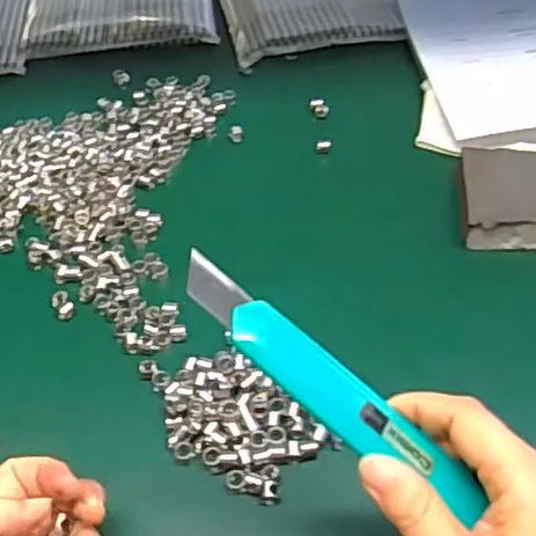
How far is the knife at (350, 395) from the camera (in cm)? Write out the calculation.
Edges: (188, 274), (480, 517)
Actual size across the view: about 14.8 cm
Size in the image = sqrt((480 - 188)^2 + (517 - 274)^2) = 380 px
Focal length: about 730 px
Distance from the camera = focal length * actual size / size in the image = 730 * 14.8 / 380 = 28.4 cm
